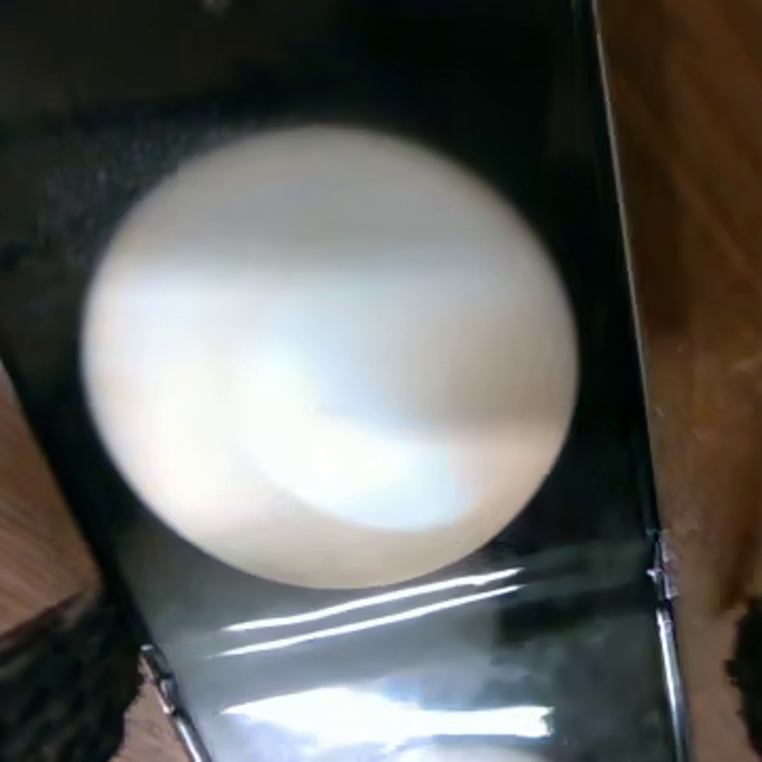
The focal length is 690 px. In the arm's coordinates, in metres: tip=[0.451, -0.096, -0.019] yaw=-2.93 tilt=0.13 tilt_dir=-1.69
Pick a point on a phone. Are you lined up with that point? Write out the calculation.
Phone: at (47, 102)
Where the gripper would land: (442, 625)
Gap right in the image ≈ -0.040 m
Gap up in the image ≈ 0.067 m
Image right, in the arm's axes = (cos(yaw), sin(yaw)) = (cos(-2.93), sin(-2.93)) = (-0.978, -0.210)
Image up, in the arm's axes = (-sin(yaw), cos(yaw)) = (0.210, -0.978)
Move = gap right * image right + gap up * image up = -0.040 * (-0.978, -0.210) + 0.067 * (0.210, -0.978) = (0.053, -0.057) m
New position = tip + move = (0.451, -0.096) + (0.053, -0.057) = (0.504, -0.153) m
Distance to move = sqrt(0.053^2 + (-0.057)^2) = 0.078 m
Lined up (within 0.02 m)? 0.078 >= 0.02, so no
